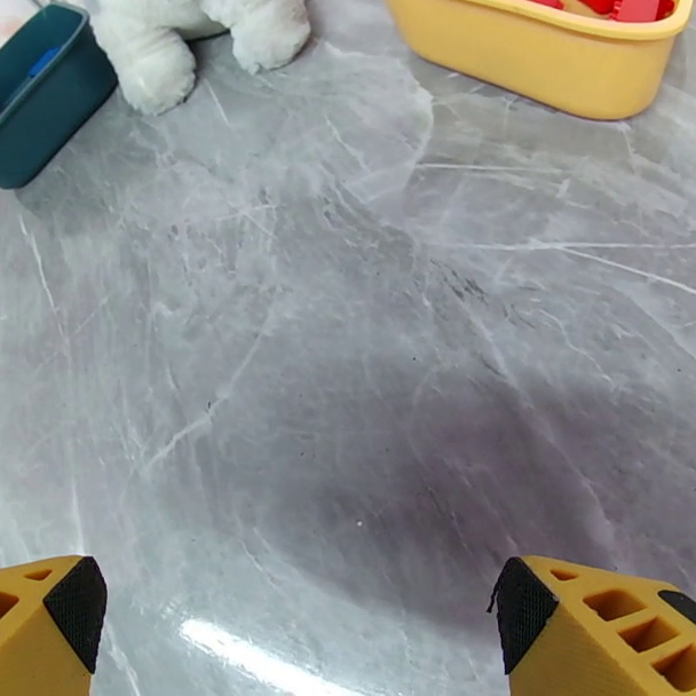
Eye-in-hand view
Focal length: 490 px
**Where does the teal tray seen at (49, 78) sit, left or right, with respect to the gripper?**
Left.

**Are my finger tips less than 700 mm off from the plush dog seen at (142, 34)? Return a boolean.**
True

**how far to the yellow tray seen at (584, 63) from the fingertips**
Around 19 cm.

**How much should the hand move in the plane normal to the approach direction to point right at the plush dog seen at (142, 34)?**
Left by 9 cm and up by 15 cm.

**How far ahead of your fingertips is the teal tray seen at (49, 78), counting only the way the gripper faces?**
Around 26 cm.

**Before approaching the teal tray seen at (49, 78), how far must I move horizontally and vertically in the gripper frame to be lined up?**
Left by 18 cm and up by 13 cm.

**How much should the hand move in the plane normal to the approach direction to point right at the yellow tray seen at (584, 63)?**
Right by 11 cm and up by 12 cm.

